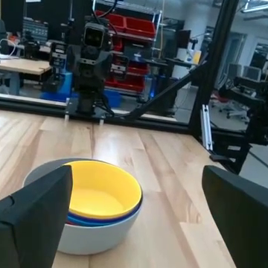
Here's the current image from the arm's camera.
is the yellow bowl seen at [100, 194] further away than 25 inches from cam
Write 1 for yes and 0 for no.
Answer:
0
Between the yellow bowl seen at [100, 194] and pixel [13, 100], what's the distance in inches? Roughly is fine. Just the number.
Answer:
22
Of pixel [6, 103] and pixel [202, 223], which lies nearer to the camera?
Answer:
pixel [202, 223]
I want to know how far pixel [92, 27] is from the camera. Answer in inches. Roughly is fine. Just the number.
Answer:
21
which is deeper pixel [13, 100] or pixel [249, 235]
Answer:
pixel [13, 100]
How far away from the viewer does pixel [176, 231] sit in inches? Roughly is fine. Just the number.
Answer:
14
